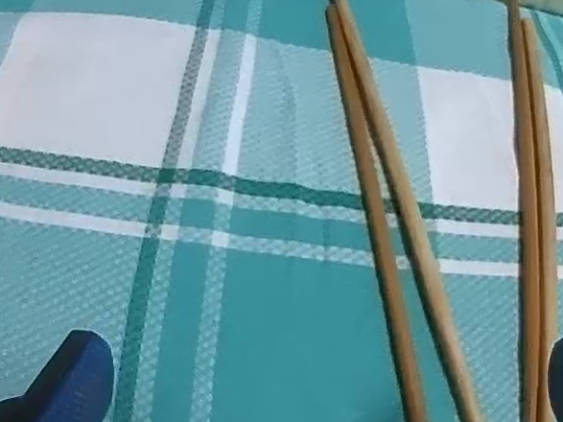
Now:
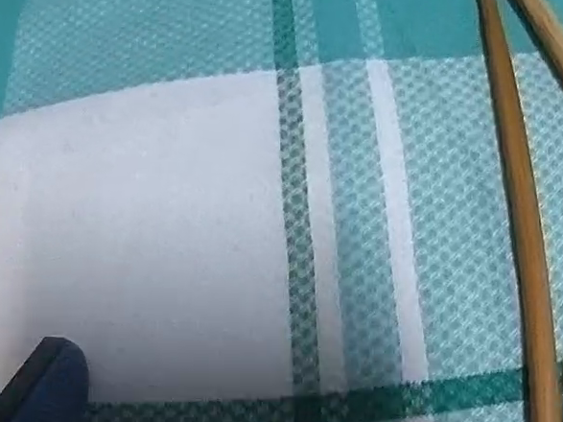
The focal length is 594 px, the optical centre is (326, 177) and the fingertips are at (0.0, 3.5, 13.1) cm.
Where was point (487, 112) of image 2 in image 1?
[302, 72]
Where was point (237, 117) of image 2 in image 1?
[167, 43]
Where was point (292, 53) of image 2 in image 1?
[206, 21]
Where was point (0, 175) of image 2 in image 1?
[22, 39]
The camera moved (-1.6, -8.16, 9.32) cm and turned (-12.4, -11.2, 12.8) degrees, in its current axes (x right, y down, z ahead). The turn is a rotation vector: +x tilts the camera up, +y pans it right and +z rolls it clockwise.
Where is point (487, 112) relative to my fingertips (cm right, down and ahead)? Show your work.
In image 1: (302, 72)
Lens distortion: small
Without the rotation = (302, 72) rotated by (12.4, 11.2, -12.8) degrees = (381, -74)
Disparity in y = -74 − 112 = -186 px
Pixels from centre = -74 − 177 = -251 px
Depth = (focal length × move down − pixels from centre × move ahead) ÷ disparity = (594 × (-8.16) − (-251) × 9.32) ÷ (-186) = (-4847.04 − (-2339.32)) ÷ (-186) = -2507.72 ÷ (-186) = 13.5 cm
Right of the camera = (x − centre x) × depth ÷ focal length = (487 − 326) × 13.5 ÷ 594 = 3.7 cm
Down from the camera = (y − centre y) × depth ÷ focal length = (112 − 177) × 13.5 ÷ 594 = -1.5 cm
Offset = (right, down, depth) − fingertips = (3.7, -1.5, 13.5) − (0.0, 3.5, 13.1) = (3.7, -5.0, 0.4) cm
Is that point where the fingertips would close? no
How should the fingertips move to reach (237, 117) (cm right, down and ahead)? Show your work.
In image 1: (167, 43)
Lens distortion: small
Without the rotation = (167, 43) rotated by (12.4, 11.2, -12.8) degrees = (239, -64)
Disparity in y = -64 − 117 = -181 px
Pixels from centre = -64 − 177 = -241 px
Depth = (focal length × move down − pixels from centre × move ahead) ÷ disparity = (594 × (-8.16) − (-241) × 9.32) ÷ (-181) = (-4847.04 − (-2246.12)) ÷ (-181) = -2600.92 ÷ (-181) = 14.4 cm
Right of the camera = (x − centre x) × depth ÷ focal length = (237 − 326) × 14.4 ÷ 594 = -2.2 cm
Down from the camera = (y − centre y) × depth ÷ focal length = (117 − 177) × 14.4 ÷ 594 = -1.5 cm
Offset = (right, down, depth) − fingertips = (-2.2, -1.5, 14.4) − (0.0, 3.5, 13.1) = (-2.2, -5.0, 1.3) cm
Is that point where the fingertips would close? no
